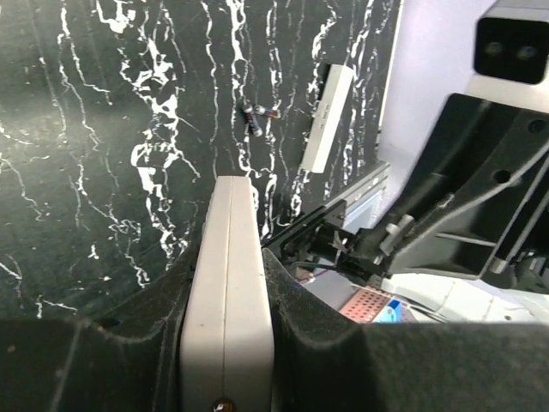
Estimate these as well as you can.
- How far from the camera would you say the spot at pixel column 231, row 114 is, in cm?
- Somewhere near 40.5 cm.
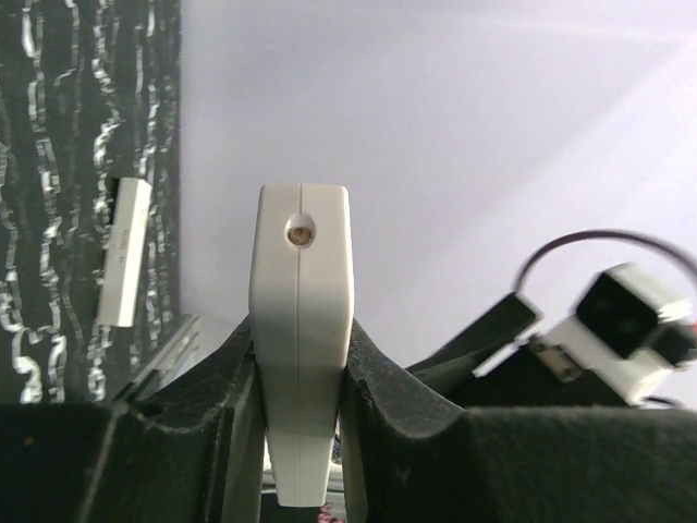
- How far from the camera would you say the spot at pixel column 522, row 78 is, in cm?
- Somewhere near 71.5 cm.
